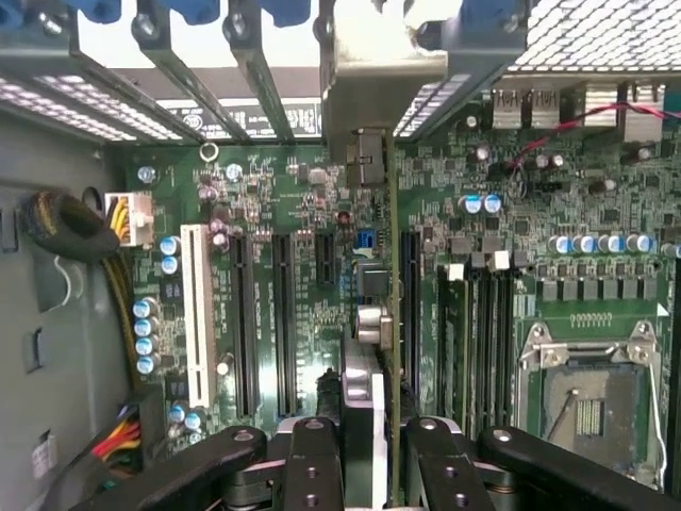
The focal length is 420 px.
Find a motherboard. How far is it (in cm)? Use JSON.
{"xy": [537, 263], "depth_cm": 21.0}
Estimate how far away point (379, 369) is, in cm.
12.2
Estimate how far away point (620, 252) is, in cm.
21.1
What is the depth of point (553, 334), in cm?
21.4
